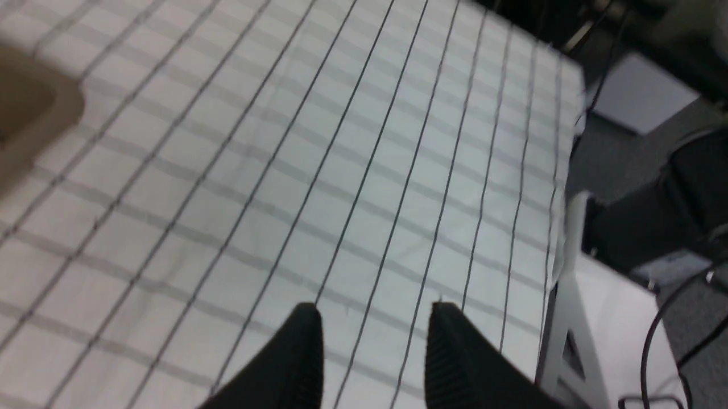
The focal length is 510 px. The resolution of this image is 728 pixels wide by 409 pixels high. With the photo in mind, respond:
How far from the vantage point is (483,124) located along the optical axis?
496 millimetres

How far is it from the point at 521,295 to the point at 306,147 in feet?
0.711

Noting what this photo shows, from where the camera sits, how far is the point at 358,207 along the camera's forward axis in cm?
39.5

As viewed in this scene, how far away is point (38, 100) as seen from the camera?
317 millimetres

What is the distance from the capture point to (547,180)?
0.504 meters

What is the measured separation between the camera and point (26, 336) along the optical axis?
0.273 metres

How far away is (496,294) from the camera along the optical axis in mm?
422

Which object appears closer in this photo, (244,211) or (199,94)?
(244,211)

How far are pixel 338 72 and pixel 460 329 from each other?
0.379m

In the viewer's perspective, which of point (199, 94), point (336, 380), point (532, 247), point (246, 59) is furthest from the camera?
point (532, 247)

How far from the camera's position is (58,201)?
307mm

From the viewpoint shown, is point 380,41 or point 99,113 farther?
point 380,41

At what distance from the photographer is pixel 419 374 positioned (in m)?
0.364

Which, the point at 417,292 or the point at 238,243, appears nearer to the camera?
the point at 238,243

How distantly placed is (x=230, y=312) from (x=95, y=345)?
75 millimetres

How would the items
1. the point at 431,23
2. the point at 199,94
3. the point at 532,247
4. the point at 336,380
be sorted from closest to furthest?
the point at 336,380 → the point at 199,94 → the point at 532,247 → the point at 431,23

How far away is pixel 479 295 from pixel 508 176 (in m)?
0.129

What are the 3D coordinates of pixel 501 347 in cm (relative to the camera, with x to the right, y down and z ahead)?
(10.6, 10.7, 40.3)

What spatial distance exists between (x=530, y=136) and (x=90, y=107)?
15.38 inches

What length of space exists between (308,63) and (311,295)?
204 millimetres

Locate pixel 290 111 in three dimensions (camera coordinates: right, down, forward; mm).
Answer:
(-60, -80, 408)

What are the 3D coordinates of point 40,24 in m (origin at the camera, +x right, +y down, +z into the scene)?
(-0.225, -0.129, 0.355)

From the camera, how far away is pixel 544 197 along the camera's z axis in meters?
0.493
